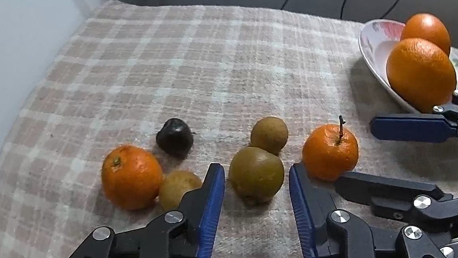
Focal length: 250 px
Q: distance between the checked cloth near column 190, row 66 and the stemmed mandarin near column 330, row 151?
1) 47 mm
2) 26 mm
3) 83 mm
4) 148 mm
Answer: 4
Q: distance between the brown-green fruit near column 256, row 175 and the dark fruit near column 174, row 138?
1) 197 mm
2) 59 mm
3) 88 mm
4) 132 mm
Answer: 2
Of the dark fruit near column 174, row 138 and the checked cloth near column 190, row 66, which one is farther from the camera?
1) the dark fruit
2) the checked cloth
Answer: 2
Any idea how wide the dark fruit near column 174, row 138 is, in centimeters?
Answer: 2.4 cm
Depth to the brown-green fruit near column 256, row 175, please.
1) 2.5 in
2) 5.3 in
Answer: 2
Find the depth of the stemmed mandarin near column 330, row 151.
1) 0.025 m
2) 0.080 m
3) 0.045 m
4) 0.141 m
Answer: 4
